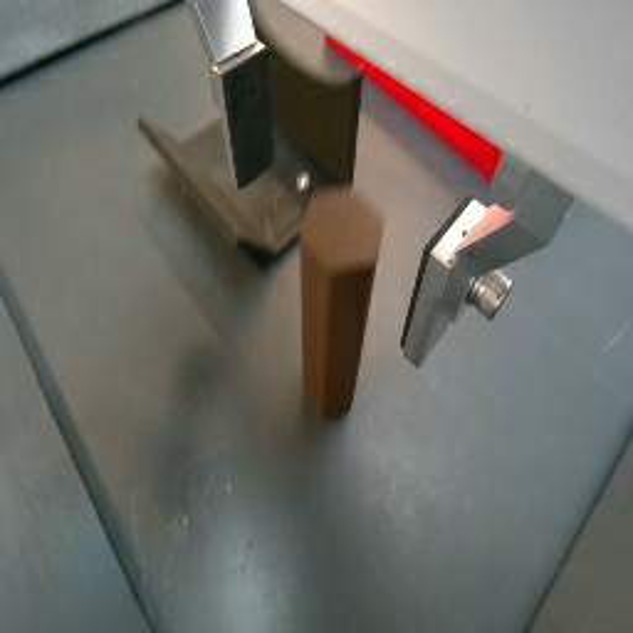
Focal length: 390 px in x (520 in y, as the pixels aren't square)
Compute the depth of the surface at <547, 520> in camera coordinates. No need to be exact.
20 cm
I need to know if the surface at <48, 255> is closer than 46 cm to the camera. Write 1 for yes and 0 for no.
1
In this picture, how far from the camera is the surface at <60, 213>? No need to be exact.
29 cm
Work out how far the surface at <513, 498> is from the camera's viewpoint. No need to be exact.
20 cm
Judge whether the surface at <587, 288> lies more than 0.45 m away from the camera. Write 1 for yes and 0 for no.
0
